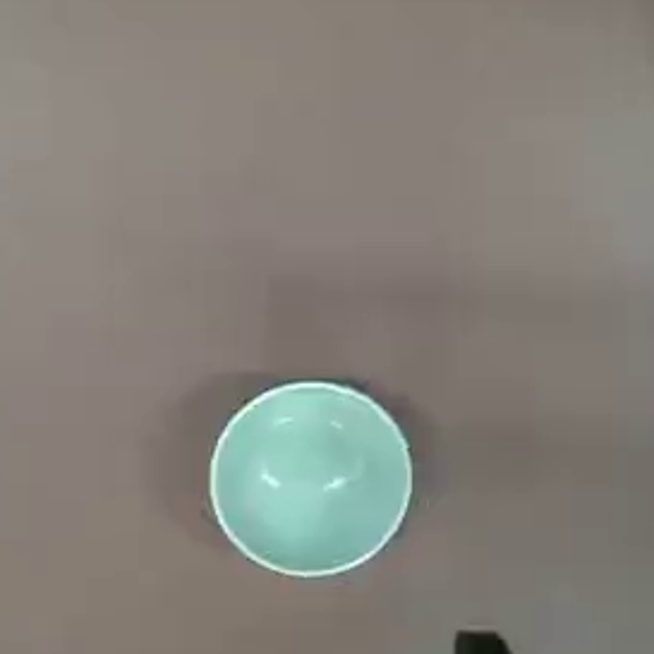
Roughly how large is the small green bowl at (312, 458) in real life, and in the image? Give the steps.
Actual size ≈ 12.1 cm
Edge pixels: (212, 479), (410, 479)
Size in pixels = 410 − 212 = 198 px
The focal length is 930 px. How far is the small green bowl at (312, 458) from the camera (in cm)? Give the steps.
Distance = focal length × actual size ÷ size in pixels = 930 × 12.1 ÷ 198 = 56.8 cm
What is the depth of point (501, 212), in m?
0.585
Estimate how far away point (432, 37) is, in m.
0.570
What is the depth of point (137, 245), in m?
0.590
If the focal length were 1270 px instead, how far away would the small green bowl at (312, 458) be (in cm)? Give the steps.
Distance = focal length × actual size ÷ size in pixels = 1270 × 12.1 ÷ 198 = 77.6 cm
